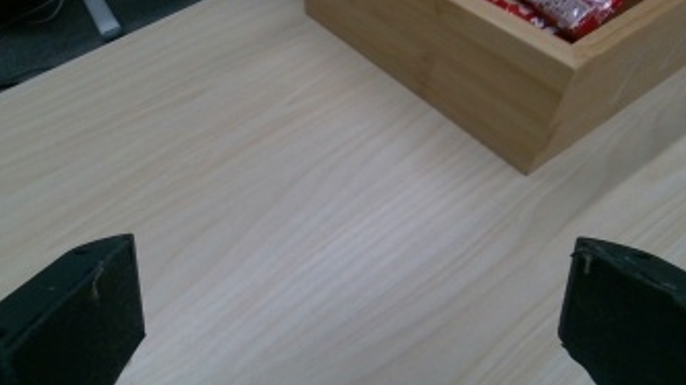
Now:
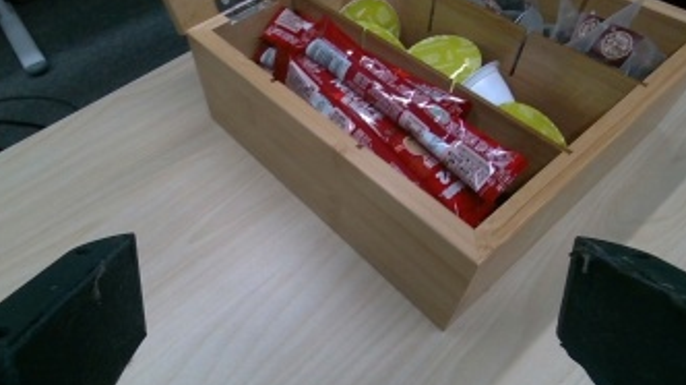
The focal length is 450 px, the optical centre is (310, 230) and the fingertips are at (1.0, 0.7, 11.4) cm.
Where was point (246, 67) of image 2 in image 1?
out of view
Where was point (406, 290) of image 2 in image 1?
[491, 142]
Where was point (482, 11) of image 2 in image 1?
out of view
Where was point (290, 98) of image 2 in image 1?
out of view
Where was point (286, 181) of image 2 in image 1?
[376, 58]
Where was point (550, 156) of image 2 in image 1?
out of view
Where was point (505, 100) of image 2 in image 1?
out of view
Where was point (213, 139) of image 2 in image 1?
[309, 29]
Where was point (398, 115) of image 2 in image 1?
out of view
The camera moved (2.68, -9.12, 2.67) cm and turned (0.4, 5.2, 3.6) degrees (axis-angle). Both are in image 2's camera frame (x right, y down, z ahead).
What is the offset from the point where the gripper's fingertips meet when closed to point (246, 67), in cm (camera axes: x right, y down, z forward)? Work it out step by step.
Same point in image 1: out of view, so can't triangulate
Depth by eye ≈ 26.1 cm
Right of the camera = (x − centre x) × depth ÷ focal length = (246 − 310) × 26.1 ÷ 450 = -3.7 cm
Down from the camera = (y − centre y) × depth ÷ focal length = (67 − 230) × 26.1 ÷ 450 = -9.5 cm
Offset = (right, down, depth) − fingertips = (-3.7, -9.5, 26.1) − (1.0, 0.7, 11.4) = (-4.7, -10.2, 14.7) cm
Between the fingers? no
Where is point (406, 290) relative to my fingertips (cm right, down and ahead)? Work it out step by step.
Same point in image 1: (491, 142)
Lens distortion: small
With the camera's turn undone = (491, 142) rotated by (-0.4, -5.2, -3.6) degrees = (439, 138)
Shift in y = 138 − 290 = -152 px
Pixels from centre = 138 − 230 = -92 px
Depth = (focal length × move down − pixels from centre × move ahead) ÷ shift = (450 × (-9.12) − (-92) × 2.67) ÷ (-152) = (-4104 − (-245.64)) ÷ (-152) = -3858.36 ÷ (-152) = 25.4 cm
Right of the camera = (x − centre x) × depth ÷ focal length = (406 − 310) × 25.4 ÷ 450 = 5.4 cm
Down from the camera = (y − centre y) × depth ÷ focal length = (290 − 230) × 25.4 ÷ 450 = 3.4 cm
Offset = (right, down, depth) − fingertips = (5.4, 3.4, 25.4) − (1.0, 0.7, 11.4) = (4.4, 2.7, 14.0) cm
Between the fingers? no
